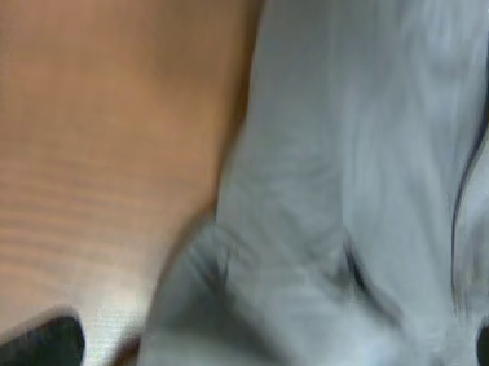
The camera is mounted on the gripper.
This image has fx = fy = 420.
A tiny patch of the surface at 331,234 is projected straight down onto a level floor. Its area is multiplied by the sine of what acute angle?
~90°.
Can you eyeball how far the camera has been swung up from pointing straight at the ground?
~7°.
